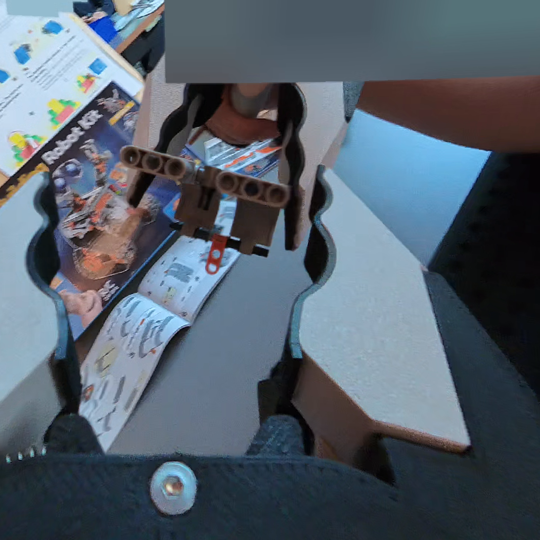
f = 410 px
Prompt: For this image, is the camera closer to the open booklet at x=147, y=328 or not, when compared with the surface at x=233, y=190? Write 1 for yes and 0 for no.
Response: 0

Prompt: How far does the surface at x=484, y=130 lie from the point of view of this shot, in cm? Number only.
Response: 35.5

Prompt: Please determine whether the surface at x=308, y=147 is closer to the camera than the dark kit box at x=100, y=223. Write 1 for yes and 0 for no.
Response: 1

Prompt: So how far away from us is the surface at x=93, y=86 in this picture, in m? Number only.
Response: 0.615

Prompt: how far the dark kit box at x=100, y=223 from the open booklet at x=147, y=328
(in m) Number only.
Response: 0.161

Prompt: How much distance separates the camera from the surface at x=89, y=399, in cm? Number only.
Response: 49.1

